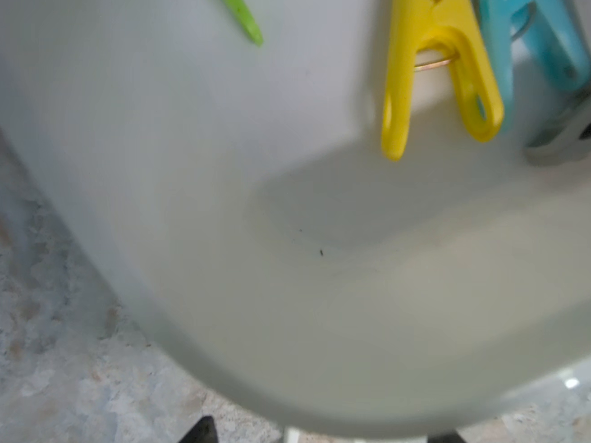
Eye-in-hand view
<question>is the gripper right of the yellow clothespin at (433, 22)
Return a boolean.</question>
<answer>false</answer>
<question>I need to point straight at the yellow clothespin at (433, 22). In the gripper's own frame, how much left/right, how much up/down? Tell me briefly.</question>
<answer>You'd move 3.3 centimetres to the right and 10.5 centimetres up.</answer>
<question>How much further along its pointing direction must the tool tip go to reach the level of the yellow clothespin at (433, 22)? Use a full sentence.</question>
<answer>Only counting the approach direction, the yellow clothespin at (433, 22) is forward of the fingertip plane by 4.5 centimetres.</answer>
